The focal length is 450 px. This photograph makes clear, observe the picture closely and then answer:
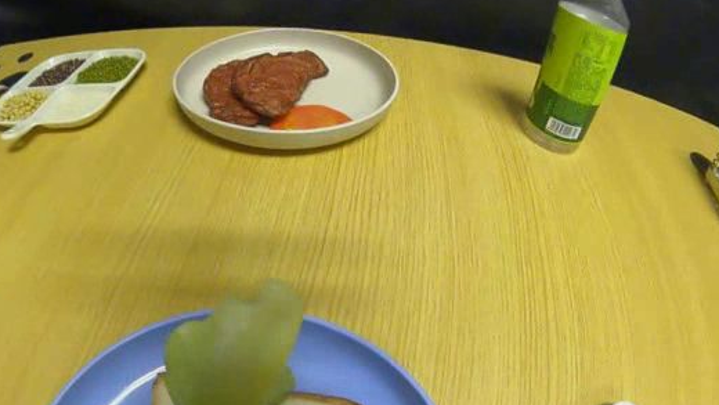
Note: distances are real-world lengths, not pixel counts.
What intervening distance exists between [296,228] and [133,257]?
111 mm

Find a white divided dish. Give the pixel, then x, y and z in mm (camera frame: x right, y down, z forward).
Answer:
(65, 89), at (-294, -150, 391)

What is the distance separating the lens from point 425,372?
236 mm

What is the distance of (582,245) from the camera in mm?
323

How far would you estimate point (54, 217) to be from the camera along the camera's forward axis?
282 millimetres

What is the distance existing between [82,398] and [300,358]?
114 millimetres

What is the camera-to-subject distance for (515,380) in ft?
0.779

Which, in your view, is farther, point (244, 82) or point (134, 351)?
point (244, 82)

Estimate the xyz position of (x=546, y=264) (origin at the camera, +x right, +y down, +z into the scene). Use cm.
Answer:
(13.7, 4.4, 30.4)

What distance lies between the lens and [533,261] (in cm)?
30.4

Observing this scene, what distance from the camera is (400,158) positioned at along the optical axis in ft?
1.210

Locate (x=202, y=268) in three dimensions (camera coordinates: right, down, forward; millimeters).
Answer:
(-97, 47, 267)

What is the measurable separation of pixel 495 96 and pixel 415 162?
0.176 metres

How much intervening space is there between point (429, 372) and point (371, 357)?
5.0 centimetres

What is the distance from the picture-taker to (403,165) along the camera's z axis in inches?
14.26

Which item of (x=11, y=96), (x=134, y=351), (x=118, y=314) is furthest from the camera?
(x=11, y=96)

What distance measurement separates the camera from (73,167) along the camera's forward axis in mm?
324

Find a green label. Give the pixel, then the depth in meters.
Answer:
(578,58), 0.329 meters

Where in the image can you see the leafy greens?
(231, 362)

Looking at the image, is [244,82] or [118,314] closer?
[118,314]

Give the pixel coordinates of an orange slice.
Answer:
(309, 118)

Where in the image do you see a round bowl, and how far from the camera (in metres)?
(360, 86), 0.436 metres
